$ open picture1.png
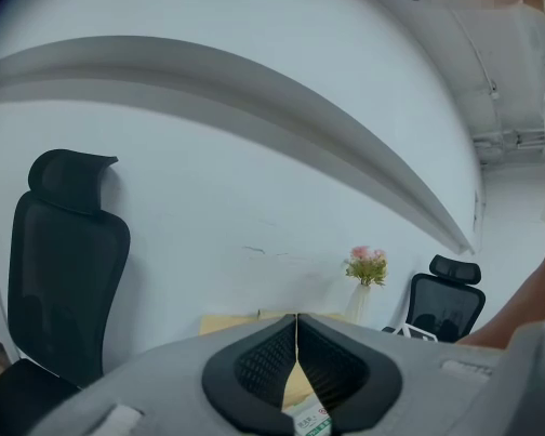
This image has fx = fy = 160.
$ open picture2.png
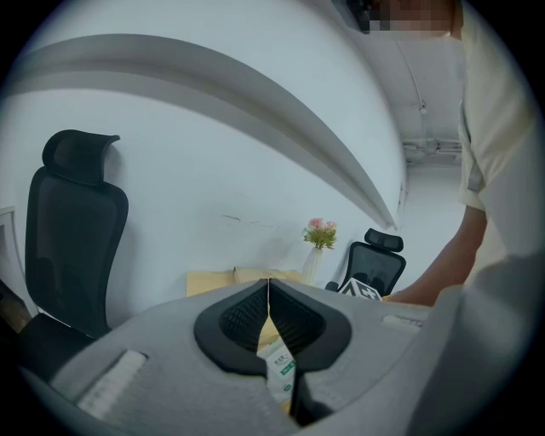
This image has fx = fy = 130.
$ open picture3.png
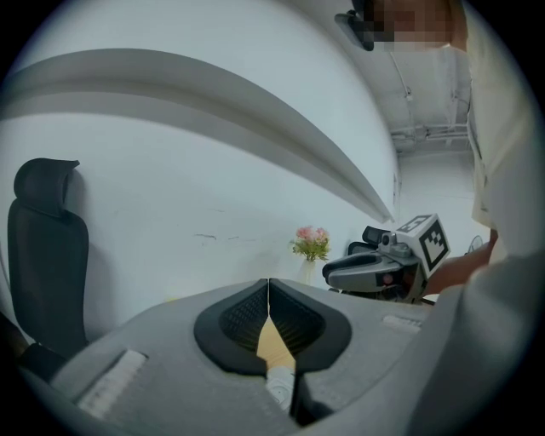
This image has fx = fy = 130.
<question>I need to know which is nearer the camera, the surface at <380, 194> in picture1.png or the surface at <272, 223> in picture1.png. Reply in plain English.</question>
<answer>The closer one is the surface at <272, 223> in picture1.png.</answer>
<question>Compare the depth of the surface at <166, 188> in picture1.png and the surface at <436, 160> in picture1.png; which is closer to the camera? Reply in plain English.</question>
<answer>The surface at <166, 188> in picture1.png is closest.</answer>
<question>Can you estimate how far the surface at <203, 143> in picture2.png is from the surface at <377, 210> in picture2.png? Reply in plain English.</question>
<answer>Looks like 1.911 m.</answer>
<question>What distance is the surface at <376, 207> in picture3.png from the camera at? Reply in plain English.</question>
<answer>Its depth is about 1.471 m.</answer>
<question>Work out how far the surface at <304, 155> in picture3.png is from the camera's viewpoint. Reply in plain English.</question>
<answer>0.641 m, roughly.</answer>
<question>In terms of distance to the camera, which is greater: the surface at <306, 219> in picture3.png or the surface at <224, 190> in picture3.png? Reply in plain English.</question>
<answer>The surface at <306, 219> in picture3.png, by depth.</answer>
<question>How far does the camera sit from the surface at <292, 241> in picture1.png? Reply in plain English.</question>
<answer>It's about 0.586 m away.</answer>
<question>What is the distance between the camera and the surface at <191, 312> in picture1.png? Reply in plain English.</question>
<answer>Maybe 0.484 m.</answer>
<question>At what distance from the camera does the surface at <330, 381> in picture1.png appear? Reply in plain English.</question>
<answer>Close to 0.056 m.</answer>
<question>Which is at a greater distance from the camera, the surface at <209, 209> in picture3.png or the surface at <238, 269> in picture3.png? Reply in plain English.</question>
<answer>That's the surface at <238, 269> in picture3.png.</answer>
